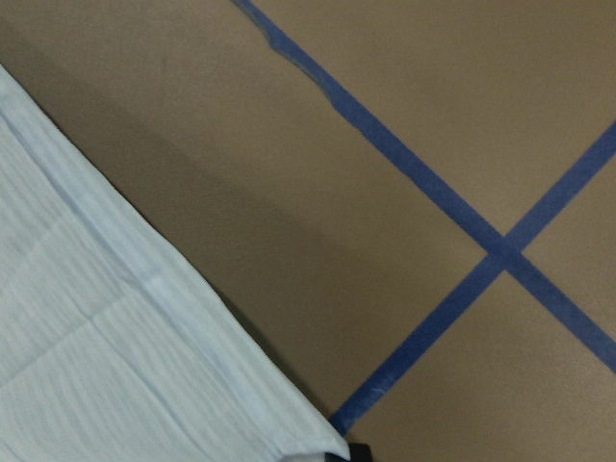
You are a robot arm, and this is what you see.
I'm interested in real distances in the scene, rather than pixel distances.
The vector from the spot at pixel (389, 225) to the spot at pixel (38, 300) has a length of 165 millimetres.
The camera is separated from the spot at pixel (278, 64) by 207 millimetres.
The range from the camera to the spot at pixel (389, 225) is 201 millimetres.
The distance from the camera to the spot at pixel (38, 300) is 205 millimetres.
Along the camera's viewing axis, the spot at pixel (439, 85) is 202 millimetres out.
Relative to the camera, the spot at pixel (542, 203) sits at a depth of 197 millimetres.
